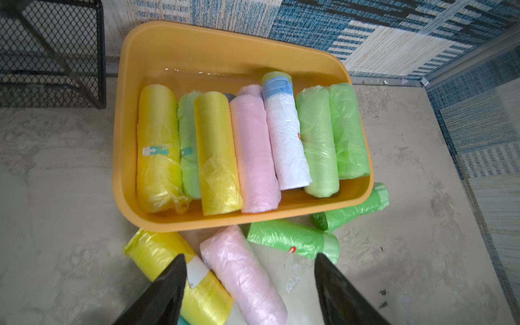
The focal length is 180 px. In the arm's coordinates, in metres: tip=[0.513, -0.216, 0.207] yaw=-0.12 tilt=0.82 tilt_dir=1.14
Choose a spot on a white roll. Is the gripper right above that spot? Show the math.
White roll: pixel (284, 135)
Going straight down, the gripper lands at: (216, 237)
Offset right in the picture ≈ 0.073 m
Offset up in the picture ≈ 0.115 m
Picture right, in the arm's axes = (cos(yaw), sin(yaw)) = (cos(-0.12), sin(-0.12)) = (0.993, -0.120)
Picture up, in the arm's axes = (-sin(yaw), cos(yaw)) = (0.120, 0.993)
Move = offset right × picture right + offset up × picture up = 0.073 × (0.993, -0.120) + 0.115 × (0.120, 0.993) = (0.086, 0.105) m
Goal = tip + move = (0.513, -0.216) + (0.086, 0.105) = (0.599, -0.111) m
Length of the move = √(0.086² + 0.105²) = 0.136 m
Lined up (within 0.02 m)? 0.136 ≥ 0.02, so no
